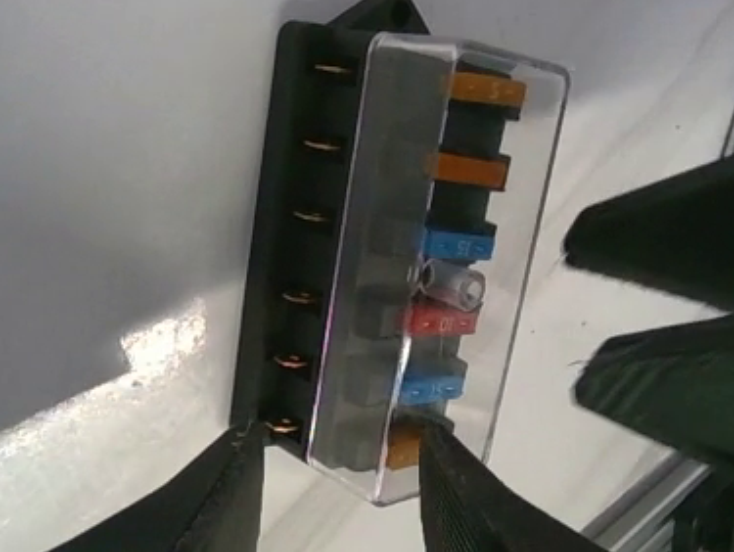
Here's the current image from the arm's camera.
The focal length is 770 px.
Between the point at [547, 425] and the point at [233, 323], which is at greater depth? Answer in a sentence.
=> My answer is the point at [547, 425].
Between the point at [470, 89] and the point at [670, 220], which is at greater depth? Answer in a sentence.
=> My answer is the point at [670, 220].
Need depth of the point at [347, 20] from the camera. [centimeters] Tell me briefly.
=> 17 centimeters or so.
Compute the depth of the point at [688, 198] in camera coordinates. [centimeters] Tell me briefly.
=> Estimated at 17 centimeters.
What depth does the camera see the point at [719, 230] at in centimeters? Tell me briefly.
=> Approximately 18 centimeters.
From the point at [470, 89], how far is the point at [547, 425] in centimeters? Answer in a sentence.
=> They're about 16 centimeters apart.
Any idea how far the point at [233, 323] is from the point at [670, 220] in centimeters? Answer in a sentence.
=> It's about 10 centimeters.
